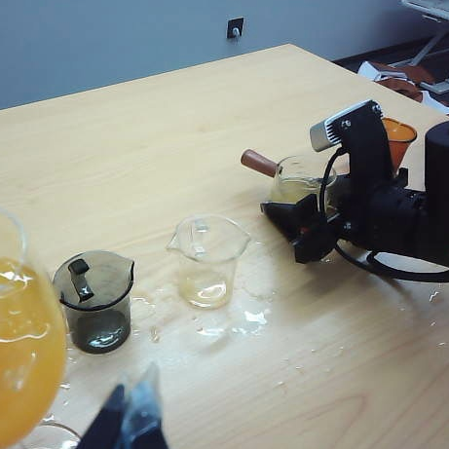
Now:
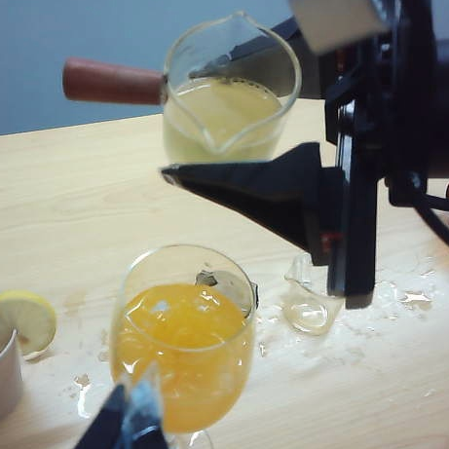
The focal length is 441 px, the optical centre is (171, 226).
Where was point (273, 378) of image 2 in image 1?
[167, 365]
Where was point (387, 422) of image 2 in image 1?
[295, 391]
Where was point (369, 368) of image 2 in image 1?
[274, 335]
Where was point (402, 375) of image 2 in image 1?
[309, 336]
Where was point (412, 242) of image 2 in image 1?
hidden
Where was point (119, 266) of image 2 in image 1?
out of view
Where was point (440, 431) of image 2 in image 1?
[355, 392]
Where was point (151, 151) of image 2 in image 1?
[31, 140]
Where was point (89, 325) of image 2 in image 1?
out of view
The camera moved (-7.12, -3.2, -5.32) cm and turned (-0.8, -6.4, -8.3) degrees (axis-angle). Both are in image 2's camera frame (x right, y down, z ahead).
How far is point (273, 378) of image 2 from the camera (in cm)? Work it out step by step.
Same point in image 1: (167, 365)
Lens distortion: small
Without the rotation = (167, 365) rotated by (0.8, 6.4, 8.3) degrees = (197, 360)
Parallax in x = 197 - 273 = -76 px
Pixels from centre = 197 - 171 = 26 px
Depth = (focal length · move right - pixels from centre · move ahead) / parallax = (441 · (-7.12) - 26 · (-5.32)) / (-76) = (-3139.92 - (-138.32)) / (-76) = -3001.6 / (-76) = 39.5 cm
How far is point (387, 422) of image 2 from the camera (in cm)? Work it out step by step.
Same point in image 1: (295, 391)
Lens distortion: small
Without the rotation = (295, 391) rotated by (0.8, 6.4, 8.3) degrees = (323, 410)
Parallax in x = 323 - 387 = -64 px
Pixels from centre = 323 - 171 = 152 px
Depth = (focal length · move right - pixels from centre · move ahead) / parallax = (441 · (-7.12) - 152 · (-5.32)) / (-64) = (-3139.92 - (-808.64)) / (-64) = -2331.28 / (-64) = 36.4 cm
